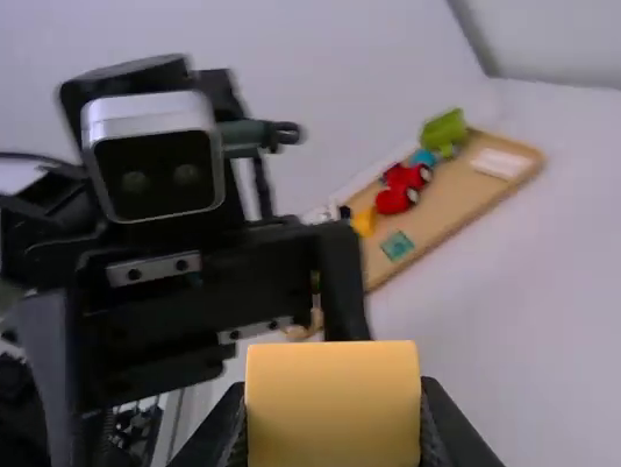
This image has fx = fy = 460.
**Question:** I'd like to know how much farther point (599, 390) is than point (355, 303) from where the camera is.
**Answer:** The front-to-back separation from point (355, 303) back to point (599, 390) is 106 mm.

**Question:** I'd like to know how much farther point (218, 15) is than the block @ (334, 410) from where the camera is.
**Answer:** The front-to-back separation from the block @ (334, 410) back to point (218, 15) is 653 mm.

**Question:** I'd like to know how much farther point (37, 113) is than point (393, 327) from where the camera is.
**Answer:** The front-to-back separation from point (393, 327) back to point (37, 113) is 284 mm.

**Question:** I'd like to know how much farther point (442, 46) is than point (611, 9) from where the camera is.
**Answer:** The front-to-back separation from point (611, 9) back to point (442, 46) is 294 mm.

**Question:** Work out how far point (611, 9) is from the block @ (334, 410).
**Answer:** The estimated distance from the block @ (334, 410) to point (611, 9) is 618 mm.

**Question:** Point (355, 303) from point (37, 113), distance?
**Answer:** The straight-line distance between point (355, 303) and point (37, 113) is 756 mm.

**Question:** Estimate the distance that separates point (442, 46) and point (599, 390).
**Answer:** The vector from point (442, 46) to point (599, 390) has a length of 678 mm.

